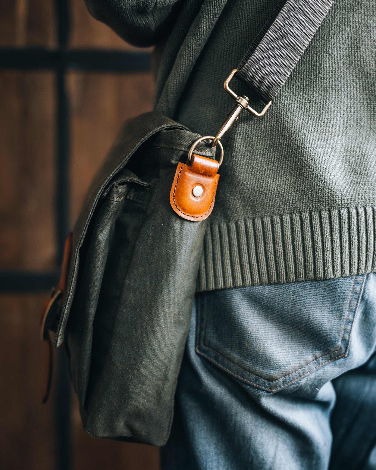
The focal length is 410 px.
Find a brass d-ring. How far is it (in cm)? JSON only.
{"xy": [205, 139], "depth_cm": 35.3}
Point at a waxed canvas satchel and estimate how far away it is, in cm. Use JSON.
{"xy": [131, 286], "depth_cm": 35.9}
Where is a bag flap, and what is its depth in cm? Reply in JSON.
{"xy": [100, 182], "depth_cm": 36.1}
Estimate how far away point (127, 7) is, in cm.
36.3
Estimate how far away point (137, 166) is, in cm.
40.2
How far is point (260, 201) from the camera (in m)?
0.379
